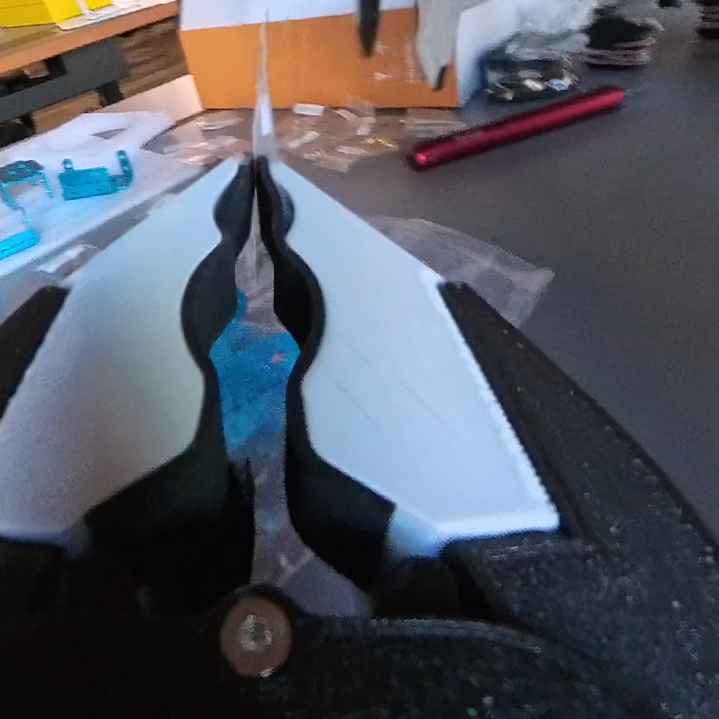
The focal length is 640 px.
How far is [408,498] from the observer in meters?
0.072

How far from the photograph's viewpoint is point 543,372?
8.7 centimetres

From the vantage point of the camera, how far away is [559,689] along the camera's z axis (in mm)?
58

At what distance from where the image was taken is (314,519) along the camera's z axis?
82 mm

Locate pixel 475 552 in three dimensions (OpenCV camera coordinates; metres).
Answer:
(0.010, 0.017, 0.070)

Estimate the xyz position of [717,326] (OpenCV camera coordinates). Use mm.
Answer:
(145, -20, 297)

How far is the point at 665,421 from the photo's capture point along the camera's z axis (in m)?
0.263

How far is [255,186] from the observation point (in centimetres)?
12.3

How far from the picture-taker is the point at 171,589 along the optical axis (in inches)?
8.79

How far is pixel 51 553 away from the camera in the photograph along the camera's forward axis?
6.3 centimetres

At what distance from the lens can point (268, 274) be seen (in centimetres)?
36.1
